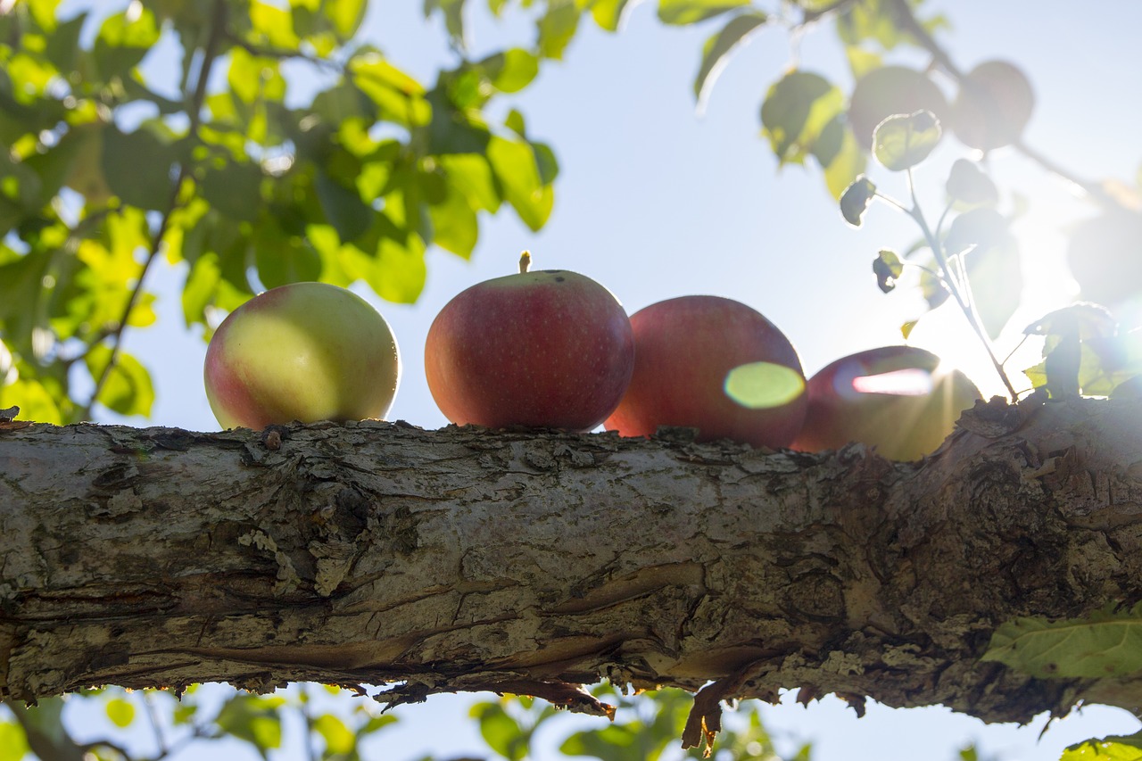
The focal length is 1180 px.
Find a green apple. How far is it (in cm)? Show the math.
Location: (301, 360)
Edge pixels: (204, 371), (396, 349)
Size in the image = √((396 − 204)² + (371 − 349)²) = 193 px
Real size ≈ 6.9 cm
Depth = focal length × real size ÷ size in the image = 1180 × 6.9 ÷ 193 = 42.2 cm
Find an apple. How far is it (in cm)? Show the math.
Location: (530, 352)
Edge pixels: (425, 361), (633, 343)
Size in the image = √((633 − 425)² + (361 − 343)²) = 209 px
Real size ≈ 7.6 cm
Depth = focal length × real size ÷ size in the image = 1180 × 7.6 ÷ 209 = 42.9 cm
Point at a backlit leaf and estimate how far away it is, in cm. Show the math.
Location: (723, 52)
Edge pixels: (694, 97), (750, 12)
Size in the image = √((750 − 694)² + (97 − 12)²) = 102 px
Real size ≈ 5.6 cm
Depth = focal length × real size ÷ size in the image = 1180 × 5.6 ÷ 102 = 64.8 cm
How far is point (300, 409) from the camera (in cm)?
42.0
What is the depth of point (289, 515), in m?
0.343
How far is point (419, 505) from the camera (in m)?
0.357
